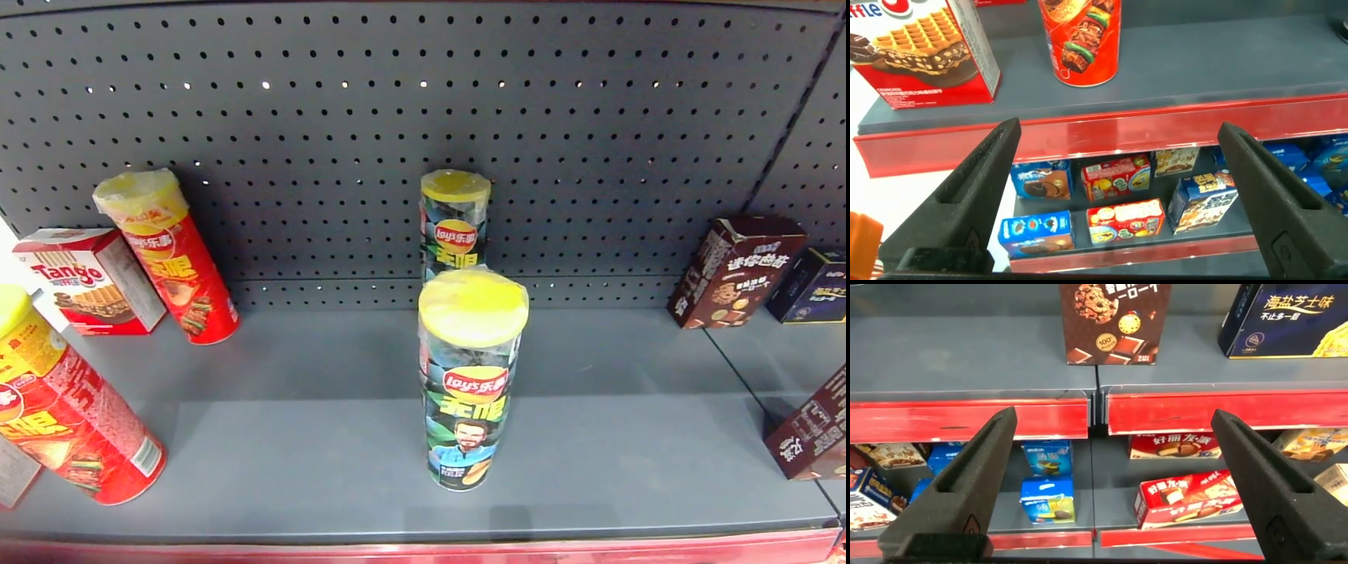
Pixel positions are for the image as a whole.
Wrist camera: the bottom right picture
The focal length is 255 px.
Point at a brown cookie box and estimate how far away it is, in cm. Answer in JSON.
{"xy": [1110, 323], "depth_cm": 21.3}
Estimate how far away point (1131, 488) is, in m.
0.571
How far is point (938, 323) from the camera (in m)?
0.309
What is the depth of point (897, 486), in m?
0.557
